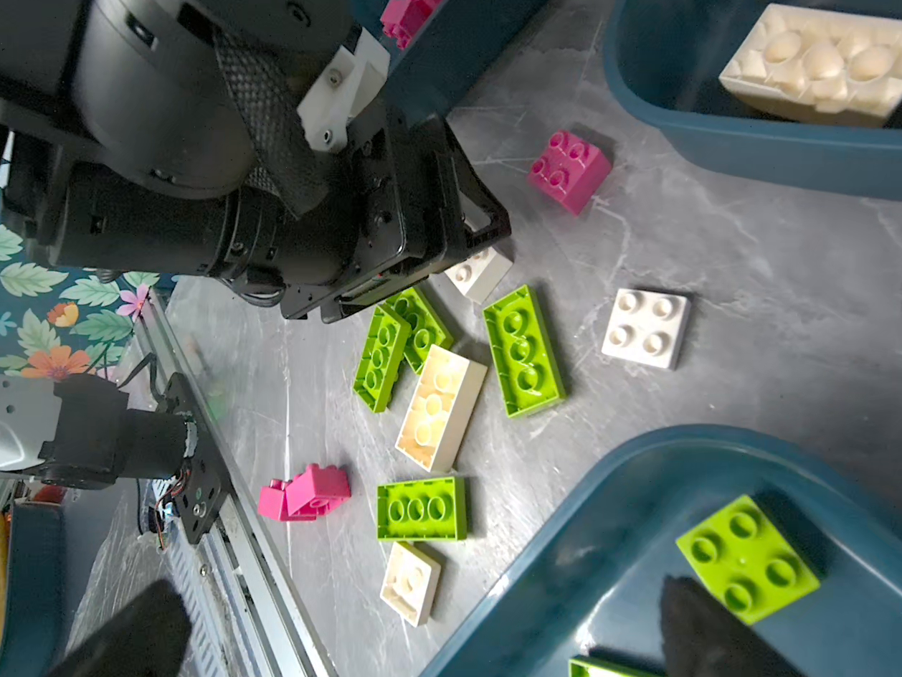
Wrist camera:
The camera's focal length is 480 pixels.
Prompt: Suppose a laser rangefinder on the camera measures both. Which reflection returns later, the white lego at x=818, y=65 or the square green brick at x=421, y=510?
Response: the square green brick

Prompt: Does the square green brick at x=421, y=510 sit sideways between the white lego at x=818, y=65 and the image's right edge?
Response: no

Prompt: If this photo were rotated 90 degrees clockwise, would the white lego at x=818, y=65 end up above or below the square green brick at x=421, y=510?
Response: below

